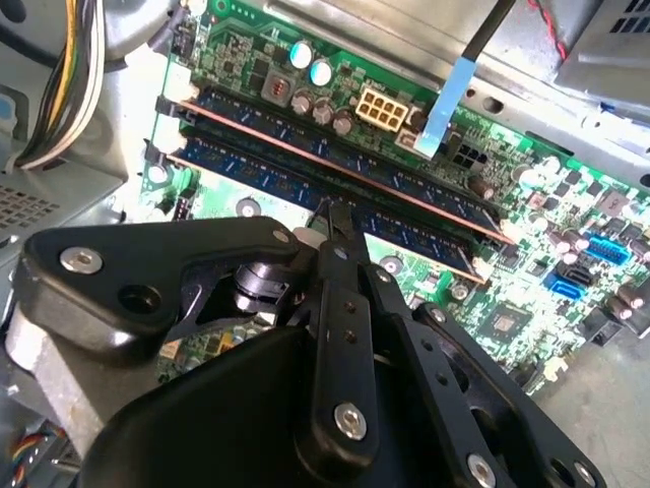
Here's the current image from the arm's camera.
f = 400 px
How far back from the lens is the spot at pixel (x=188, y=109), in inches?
6.0 in.

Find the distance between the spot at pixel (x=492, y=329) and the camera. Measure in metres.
0.216 m.

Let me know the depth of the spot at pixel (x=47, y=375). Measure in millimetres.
65 mm.

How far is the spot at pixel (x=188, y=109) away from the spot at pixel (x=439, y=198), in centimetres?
10.4 cm.

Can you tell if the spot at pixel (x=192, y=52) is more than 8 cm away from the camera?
Yes.

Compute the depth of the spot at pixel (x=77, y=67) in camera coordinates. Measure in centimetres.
16.0 cm.

